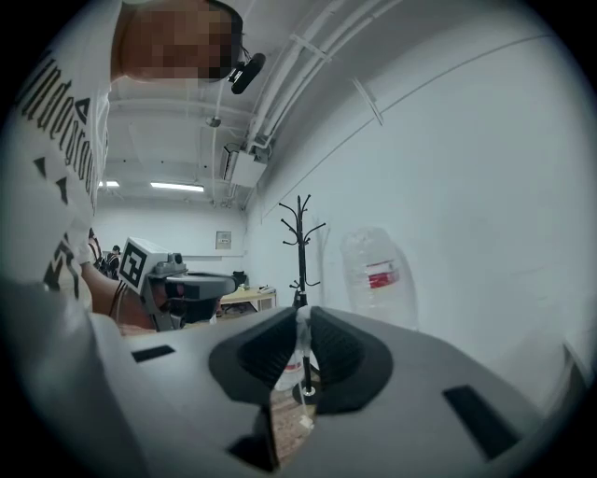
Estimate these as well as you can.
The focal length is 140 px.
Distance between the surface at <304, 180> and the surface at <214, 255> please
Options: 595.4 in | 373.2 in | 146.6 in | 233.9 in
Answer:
146.6 in
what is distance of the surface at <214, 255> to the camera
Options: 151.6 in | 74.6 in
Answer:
151.6 in
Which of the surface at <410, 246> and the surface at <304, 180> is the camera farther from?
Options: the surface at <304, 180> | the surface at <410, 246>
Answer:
the surface at <304, 180>
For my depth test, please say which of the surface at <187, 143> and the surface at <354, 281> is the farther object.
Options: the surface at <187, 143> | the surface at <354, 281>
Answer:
the surface at <187, 143>
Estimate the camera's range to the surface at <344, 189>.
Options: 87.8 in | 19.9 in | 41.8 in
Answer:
41.8 in
